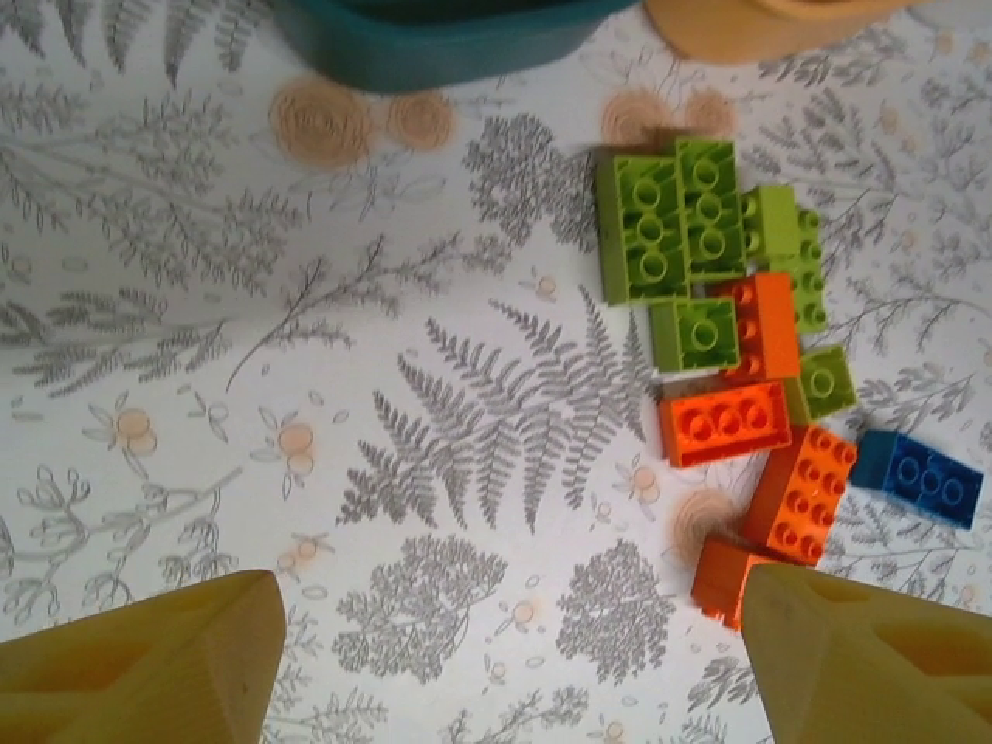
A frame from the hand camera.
Query: If the green brick @ <693, 332> were nudged toward the picture's centre line, which way would it travel, left or right?
Result: left
Query: Between the orange studded plastic brick @ <763, 295> and the image centre, which has the larger pixel x-coordinate, the object or the centre?
Result: the object
